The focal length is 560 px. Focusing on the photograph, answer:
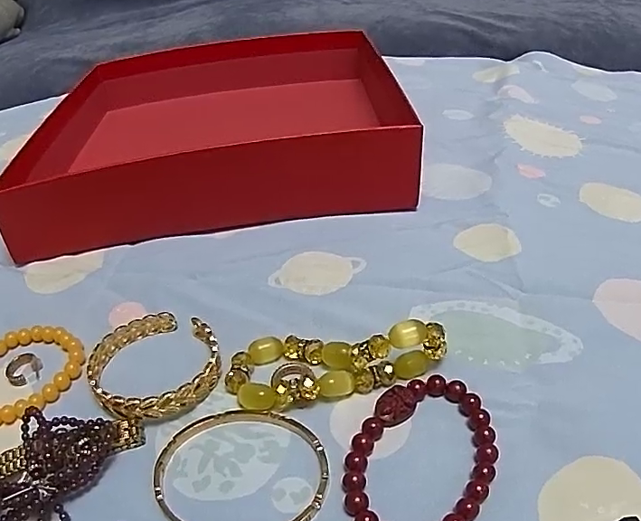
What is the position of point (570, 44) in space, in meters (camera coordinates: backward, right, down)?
(-0.920, 0.444, -0.423)

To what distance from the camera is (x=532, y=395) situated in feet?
0.647

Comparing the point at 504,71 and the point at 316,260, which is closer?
the point at 316,260

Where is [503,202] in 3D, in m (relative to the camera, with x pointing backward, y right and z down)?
(-0.311, 0.103, -0.036)

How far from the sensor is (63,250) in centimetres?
29.8

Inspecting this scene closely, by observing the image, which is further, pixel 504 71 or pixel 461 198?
pixel 504 71

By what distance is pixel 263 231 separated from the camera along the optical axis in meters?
0.298

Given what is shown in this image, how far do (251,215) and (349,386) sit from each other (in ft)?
0.425

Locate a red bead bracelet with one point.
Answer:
(420, 472)

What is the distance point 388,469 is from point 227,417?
63 millimetres

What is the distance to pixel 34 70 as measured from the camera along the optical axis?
0.954 meters

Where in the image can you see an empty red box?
[212,165]

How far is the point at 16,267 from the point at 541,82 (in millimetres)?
455

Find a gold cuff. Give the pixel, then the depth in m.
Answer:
[149,368], 0.223 m

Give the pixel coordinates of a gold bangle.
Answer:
[241, 477]

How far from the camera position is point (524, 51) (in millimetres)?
925

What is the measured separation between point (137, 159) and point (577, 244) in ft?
0.755

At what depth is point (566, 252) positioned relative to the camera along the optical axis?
269 mm

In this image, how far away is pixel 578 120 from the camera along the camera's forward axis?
1.364 feet

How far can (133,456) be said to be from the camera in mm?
189

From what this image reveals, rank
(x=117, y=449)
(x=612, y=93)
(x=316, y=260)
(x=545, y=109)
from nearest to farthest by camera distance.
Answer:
(x=117, y=449)
(x=316, y=260)
(x=545, y=109)
(x=612, y=93)
